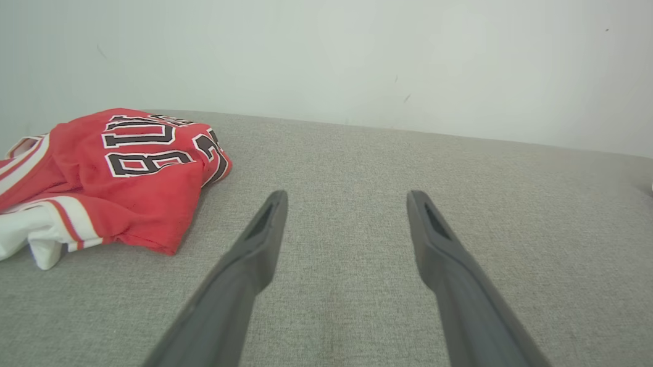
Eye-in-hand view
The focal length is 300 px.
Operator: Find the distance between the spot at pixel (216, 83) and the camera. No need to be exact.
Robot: About 57 cm.
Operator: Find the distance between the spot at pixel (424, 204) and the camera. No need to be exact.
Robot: About 10 cm.
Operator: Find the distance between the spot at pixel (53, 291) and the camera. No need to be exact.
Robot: About 19 cm.
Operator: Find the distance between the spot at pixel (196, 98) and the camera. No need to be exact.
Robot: About 59 cm.
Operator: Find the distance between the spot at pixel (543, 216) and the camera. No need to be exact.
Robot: About 29 cm.
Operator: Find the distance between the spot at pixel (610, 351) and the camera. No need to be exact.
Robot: About 19 cm.
